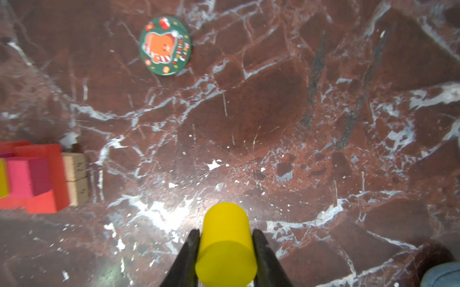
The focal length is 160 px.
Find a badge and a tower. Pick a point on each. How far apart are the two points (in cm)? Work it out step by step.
Badge: at (164, 46), depth ~ 15.0 cm
Tower: at (32, 177), depth ~ 13.4 cm
Offset across the image ~ 15.2 cm
Depth offset = 15.0 - 13.4 = 1.6 cm
Total distance = sqrt(offset across the image**2 + depth offset**2) = sqrt(15.2**2 + 1.6**2) = 15.3 cm
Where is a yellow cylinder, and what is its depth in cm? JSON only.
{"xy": [225, 245], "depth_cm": 7.7}
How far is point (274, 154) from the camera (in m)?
0.17
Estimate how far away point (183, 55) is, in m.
0.15
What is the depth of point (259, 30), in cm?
15.2
